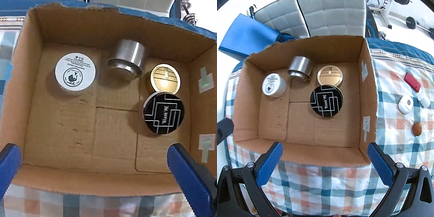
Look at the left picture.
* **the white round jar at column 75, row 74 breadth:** 6.8 centimeters
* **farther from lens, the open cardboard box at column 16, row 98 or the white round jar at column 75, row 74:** the white round jar
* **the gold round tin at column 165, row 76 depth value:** 31.8 centimeters
